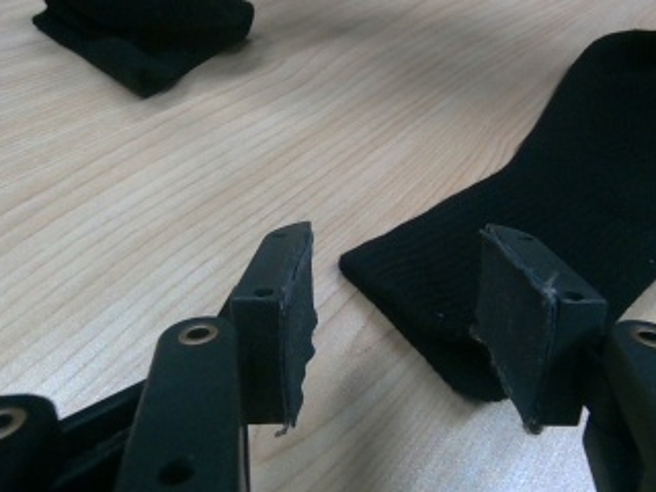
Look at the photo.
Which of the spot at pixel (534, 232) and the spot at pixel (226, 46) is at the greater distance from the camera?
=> The spot at pixel (226, 46)
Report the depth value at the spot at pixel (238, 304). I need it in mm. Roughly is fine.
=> 75 mm
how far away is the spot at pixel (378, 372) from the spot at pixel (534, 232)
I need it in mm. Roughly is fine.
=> 85 mm
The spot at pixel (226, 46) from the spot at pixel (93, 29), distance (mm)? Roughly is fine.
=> 59 mm
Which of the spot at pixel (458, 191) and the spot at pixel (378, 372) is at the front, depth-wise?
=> The spot at pixel (378, 372)
